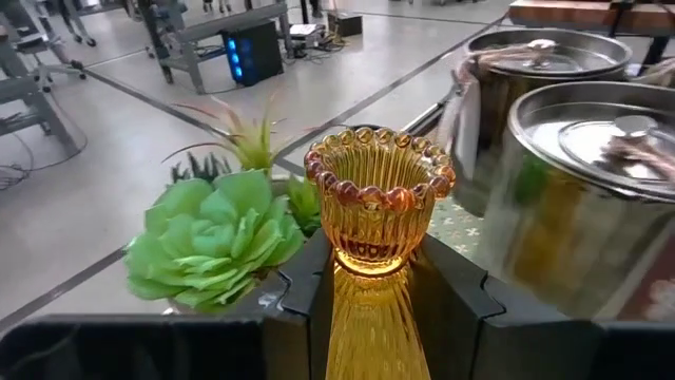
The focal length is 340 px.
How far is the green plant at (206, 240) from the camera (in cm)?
17.9
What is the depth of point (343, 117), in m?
2.632
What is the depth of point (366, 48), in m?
4.009
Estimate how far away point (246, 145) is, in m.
0.240
